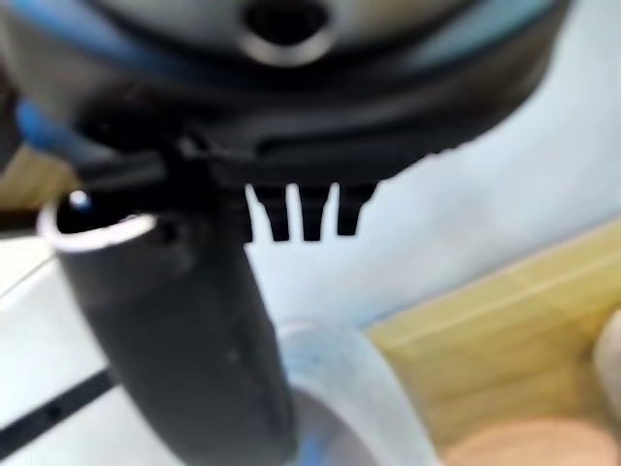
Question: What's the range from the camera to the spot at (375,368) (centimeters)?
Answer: 16.4 cm

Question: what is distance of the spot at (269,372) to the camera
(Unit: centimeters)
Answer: 6.8 cm

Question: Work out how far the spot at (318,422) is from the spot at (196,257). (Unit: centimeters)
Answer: 11.0 cm

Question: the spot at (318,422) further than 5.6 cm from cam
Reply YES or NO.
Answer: YES

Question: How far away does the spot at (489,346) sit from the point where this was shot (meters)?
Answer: 0.198 m

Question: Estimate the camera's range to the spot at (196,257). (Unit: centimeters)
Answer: 5.3 cm

